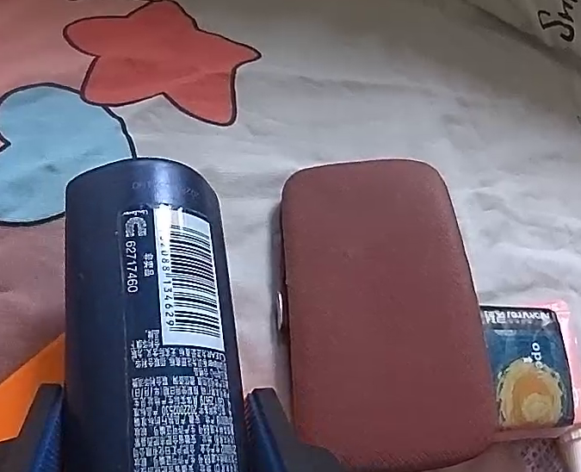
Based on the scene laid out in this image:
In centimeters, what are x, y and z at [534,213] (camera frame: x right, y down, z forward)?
(12.4, -1.3, 24.7)

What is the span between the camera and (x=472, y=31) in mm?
311

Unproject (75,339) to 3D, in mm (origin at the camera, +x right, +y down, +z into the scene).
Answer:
(-44, 22, 102)

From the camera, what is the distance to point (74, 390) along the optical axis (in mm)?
98

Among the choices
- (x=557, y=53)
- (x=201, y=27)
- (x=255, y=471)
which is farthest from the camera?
(x=557, y=53)

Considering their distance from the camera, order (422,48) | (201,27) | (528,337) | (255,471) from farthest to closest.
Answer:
(422,48) > (201,27) > (528,337) > (255,471)

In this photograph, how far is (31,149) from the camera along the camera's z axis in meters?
0.170

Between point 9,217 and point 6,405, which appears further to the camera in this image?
point 9,217

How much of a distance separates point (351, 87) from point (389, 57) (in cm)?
4.1

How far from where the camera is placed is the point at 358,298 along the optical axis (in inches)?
6.39

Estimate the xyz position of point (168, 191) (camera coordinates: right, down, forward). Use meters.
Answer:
(-0.027, -0.010, 0.117)

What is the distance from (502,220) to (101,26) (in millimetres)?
200

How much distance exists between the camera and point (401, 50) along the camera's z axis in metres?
0.272

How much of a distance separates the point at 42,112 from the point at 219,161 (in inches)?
2.75

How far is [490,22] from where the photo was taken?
12.78 inches

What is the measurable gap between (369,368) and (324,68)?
147mm

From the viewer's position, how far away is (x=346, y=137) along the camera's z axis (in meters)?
0.223

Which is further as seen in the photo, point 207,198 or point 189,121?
point 189,121

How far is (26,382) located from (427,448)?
110mm

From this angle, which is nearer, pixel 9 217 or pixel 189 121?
pixel 9 217

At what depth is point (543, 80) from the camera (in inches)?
12.51

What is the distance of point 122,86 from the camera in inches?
7.79

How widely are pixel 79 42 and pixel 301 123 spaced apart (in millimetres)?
100
